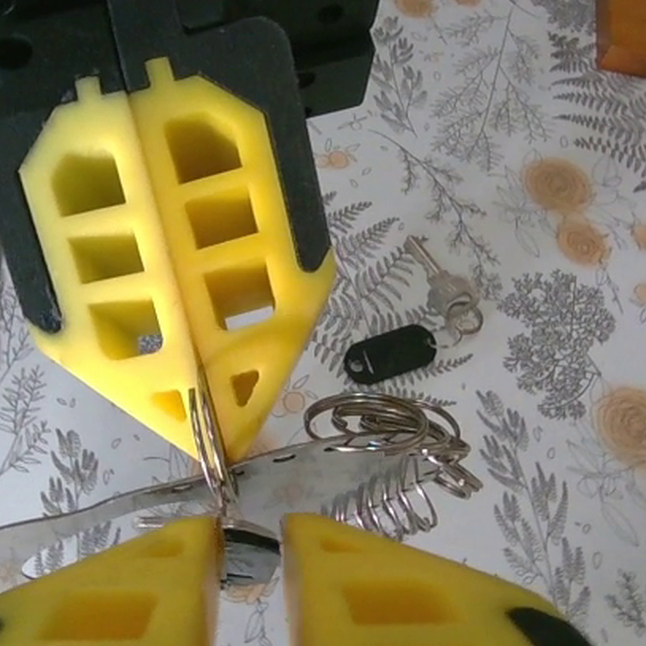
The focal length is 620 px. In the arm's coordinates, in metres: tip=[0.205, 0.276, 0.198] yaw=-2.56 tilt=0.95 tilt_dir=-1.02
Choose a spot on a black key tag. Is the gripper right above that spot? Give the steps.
Black key tag: pixel (403, 349)
Where the gripper would land: (233, 614)
Gap right in the picture: about 0.086 m
Gap up in the picture: about 0.116 m
Picture right, in the arm's axes = (cos(yaw), sin(yaw)) = (cos(-2.56), sin(-2.56)) = (-0.836, -0.549)
Picture up, in the arm's axes = (-sin(yaw), cos(yaw)) = (0.549, -0.836)
Move = gap right * picture right + gap up * picture up = 0.086 * (-0.836, -0.549) + 0.116 * (0.549, -0.836) = (-0.008, -0.144) m
Target = tip + move = (0.205, 0.276) + (-0.008, -0.144) = (0.197, 0.132) m
Length of the move = sqrt((-0.008)^2 + (-0.144)^2) = 0.144 m
Lined up (within 0.02 m)? 0.144 >= 0.02, so no
